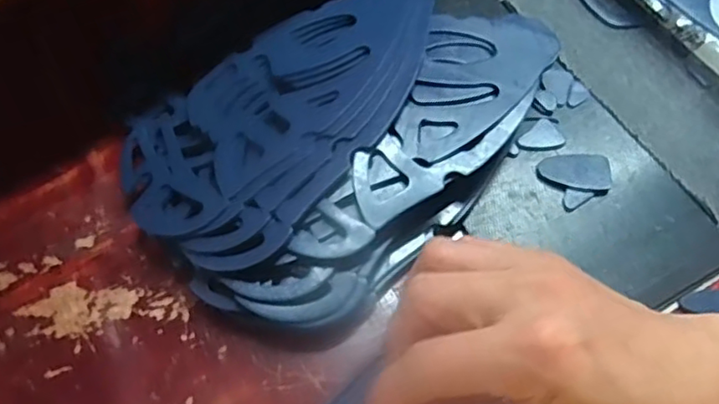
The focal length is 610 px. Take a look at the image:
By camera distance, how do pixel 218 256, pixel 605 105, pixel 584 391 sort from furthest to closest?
pixel 605 105 → pixel 218 256 → pixel 584 391

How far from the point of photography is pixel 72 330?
36.2 cm

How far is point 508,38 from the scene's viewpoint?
1.356 feet

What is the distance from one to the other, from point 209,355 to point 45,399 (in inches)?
3.71

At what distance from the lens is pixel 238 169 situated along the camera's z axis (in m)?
0.367

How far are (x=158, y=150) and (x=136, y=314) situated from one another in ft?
0.349

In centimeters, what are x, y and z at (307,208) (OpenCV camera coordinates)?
(-3.0, 0.4, 35.3)

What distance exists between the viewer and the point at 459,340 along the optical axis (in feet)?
0.632

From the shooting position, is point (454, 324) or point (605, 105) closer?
point (454, 324)

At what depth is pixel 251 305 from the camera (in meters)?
0.339

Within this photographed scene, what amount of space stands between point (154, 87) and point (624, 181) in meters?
0.326

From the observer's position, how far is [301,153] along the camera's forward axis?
1.196 feet

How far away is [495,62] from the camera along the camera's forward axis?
1.319 feet

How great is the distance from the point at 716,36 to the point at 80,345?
1.435 feet

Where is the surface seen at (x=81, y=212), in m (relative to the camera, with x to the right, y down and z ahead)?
(-0.182, 0.007, 0.400)

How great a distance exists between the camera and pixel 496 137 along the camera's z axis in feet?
1.235

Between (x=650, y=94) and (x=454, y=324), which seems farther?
(x=650, y=94)

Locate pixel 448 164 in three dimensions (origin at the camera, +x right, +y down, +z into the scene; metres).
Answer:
(0.052, -0.022, 0.366)

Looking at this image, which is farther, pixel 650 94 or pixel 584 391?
pixel 650 94

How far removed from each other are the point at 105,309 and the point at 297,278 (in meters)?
0.124

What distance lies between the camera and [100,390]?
346 mm

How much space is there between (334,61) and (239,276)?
0.494 feet

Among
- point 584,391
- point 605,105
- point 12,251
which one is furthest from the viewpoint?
point 605,105
